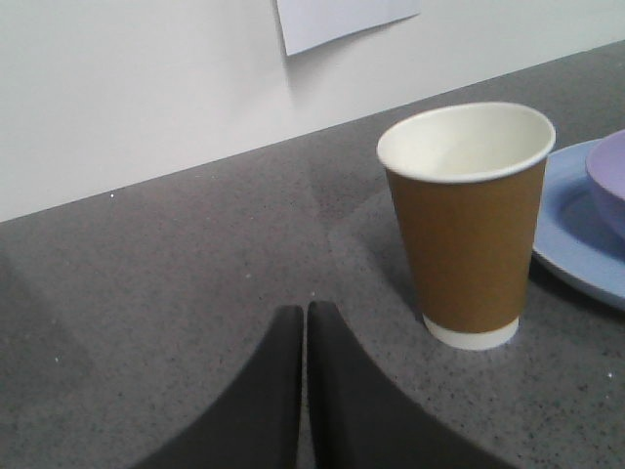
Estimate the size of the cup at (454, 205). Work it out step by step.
Physical size ≈ 14.1 cm
Opposite edges: (431, 333), (473, 104)
Apparent size = √((473 − 431)² + (333 − 104)²) = 233 px
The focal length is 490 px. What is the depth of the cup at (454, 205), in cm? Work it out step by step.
Distance = focal length × physical size ÷ apparent size = 490 × 14.1 ÷ 233 = 29.7 cm
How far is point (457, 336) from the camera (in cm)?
28.8
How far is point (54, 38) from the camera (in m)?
0.530
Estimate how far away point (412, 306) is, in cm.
32.7
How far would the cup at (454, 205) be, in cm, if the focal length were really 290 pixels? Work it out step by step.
Distance = focal length × physical size ÷ apparent size = 290 × 14.1 ÷ 233 = 17.5 cm
